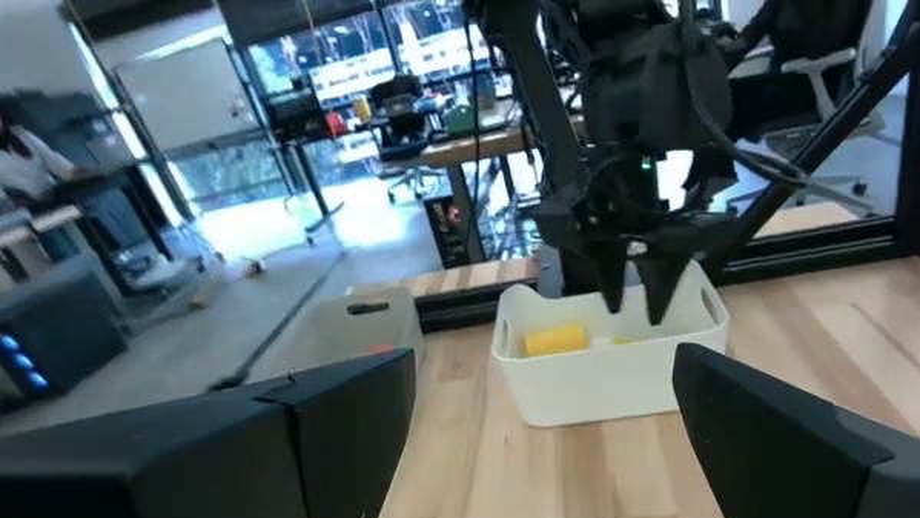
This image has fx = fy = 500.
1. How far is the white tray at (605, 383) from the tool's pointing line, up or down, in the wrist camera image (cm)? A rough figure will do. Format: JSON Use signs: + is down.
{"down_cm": 17}
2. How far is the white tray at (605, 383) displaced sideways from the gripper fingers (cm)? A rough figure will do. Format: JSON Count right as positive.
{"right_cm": 8}
